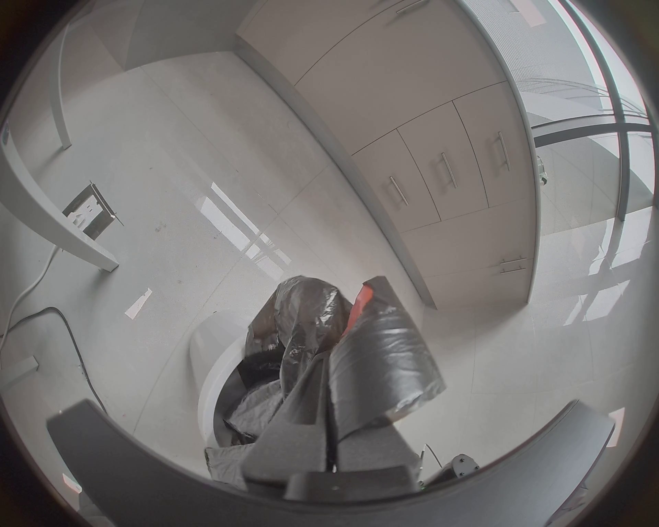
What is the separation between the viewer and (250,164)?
1.570ft

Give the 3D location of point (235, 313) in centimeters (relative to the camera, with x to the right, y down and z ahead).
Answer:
(-22.4, 12.0, 39.0)

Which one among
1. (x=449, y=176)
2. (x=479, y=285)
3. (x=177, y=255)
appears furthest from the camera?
(x=479, y=285)

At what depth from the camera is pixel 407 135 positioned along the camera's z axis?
53.0 cm

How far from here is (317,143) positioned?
0.722 m

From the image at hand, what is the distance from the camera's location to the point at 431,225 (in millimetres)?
763

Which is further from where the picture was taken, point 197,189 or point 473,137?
point 473,137

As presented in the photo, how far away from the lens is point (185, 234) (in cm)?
33.4

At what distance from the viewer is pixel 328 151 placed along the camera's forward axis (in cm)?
76.2

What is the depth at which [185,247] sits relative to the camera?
0.331 m

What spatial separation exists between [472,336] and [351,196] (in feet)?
3.826

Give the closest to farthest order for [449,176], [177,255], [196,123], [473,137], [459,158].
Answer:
1. [177,255]
2. [196,123]
3. [473,137]
4. [459,158]
5. [449,176]

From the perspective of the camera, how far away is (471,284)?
0.899 metres

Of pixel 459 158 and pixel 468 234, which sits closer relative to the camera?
pixel 459 158

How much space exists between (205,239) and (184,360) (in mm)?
275

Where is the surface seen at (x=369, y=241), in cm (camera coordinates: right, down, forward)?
(20.0, -10.9, 86.2)

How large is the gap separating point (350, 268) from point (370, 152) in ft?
1.592

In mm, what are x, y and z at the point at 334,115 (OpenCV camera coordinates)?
(24, -583, 571)

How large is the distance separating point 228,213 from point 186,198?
111 millimetres

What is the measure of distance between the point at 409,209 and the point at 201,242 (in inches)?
31.71

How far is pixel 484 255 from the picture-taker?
28.71 inches

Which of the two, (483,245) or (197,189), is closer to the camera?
(197,189)

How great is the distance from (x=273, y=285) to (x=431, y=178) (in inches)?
27.95
